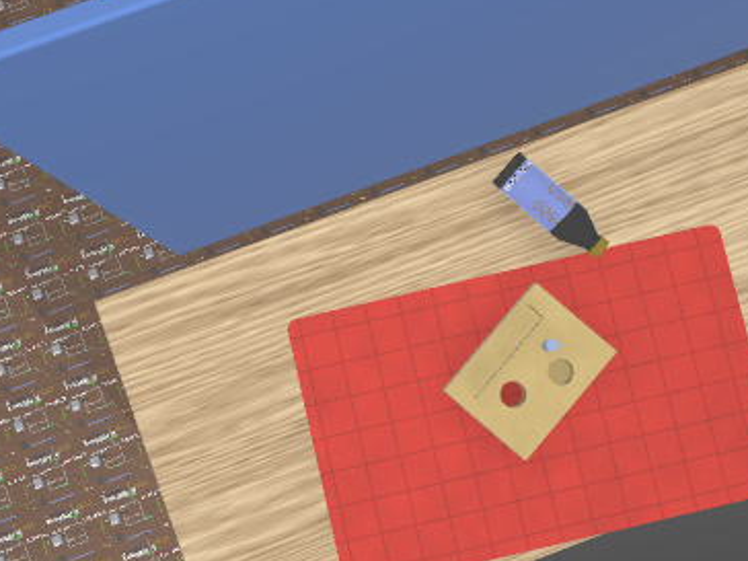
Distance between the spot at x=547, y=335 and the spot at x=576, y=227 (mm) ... 153
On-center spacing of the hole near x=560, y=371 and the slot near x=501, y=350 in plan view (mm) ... 86
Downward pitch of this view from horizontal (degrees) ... 84
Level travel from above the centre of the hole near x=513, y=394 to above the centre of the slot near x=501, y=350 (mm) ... 61
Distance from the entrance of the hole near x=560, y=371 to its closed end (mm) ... 16
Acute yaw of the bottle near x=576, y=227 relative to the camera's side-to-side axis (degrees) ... 41
